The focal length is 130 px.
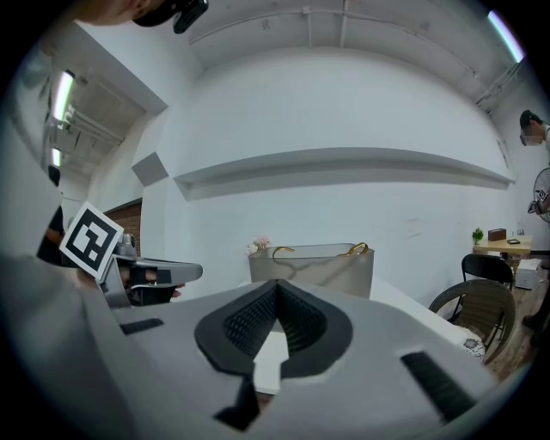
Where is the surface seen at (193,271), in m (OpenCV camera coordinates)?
(-0.119, 0.081, 0.160)

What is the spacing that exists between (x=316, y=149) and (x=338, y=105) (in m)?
0.408

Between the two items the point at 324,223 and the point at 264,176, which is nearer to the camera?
the point at 324,223

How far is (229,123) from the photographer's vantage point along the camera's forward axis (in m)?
0.756

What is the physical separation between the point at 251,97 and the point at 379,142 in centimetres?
93.3

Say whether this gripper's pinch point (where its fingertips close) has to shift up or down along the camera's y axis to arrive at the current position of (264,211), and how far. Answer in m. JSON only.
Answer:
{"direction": "up", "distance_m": 0.080}

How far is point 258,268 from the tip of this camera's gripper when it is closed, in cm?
25.7

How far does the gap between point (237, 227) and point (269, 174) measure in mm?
408

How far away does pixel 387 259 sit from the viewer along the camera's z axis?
2.092ft

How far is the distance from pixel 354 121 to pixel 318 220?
654mm

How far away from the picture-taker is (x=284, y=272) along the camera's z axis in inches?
12.59

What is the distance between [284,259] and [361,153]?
0.764 m

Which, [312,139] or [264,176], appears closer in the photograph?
[312,139]

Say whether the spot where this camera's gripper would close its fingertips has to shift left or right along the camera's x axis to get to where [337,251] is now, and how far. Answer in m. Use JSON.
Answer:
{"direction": "right", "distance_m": 0.261}

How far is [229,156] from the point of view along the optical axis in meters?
0.714

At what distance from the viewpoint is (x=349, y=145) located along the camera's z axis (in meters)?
0.602

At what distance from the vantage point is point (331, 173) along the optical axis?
0.767 metres

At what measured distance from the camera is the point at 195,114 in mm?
852

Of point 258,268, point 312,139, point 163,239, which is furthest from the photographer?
point 163,239

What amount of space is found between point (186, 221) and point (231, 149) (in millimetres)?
649

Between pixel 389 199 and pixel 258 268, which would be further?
pixel 389 199

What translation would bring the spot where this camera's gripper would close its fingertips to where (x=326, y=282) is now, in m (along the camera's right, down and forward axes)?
(0.131, 0.112, 0.184)

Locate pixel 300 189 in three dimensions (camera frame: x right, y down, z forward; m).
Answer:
(0.150, -0.165, 0.786)

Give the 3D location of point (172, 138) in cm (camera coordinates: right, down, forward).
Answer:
(-81.1, -60.4, 75.9)

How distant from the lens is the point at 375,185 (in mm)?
709

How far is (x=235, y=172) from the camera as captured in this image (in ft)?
2.833

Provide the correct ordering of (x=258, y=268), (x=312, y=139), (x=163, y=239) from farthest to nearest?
(x=163, y=239) → (x=312, y=139) → (x=258, y=268)
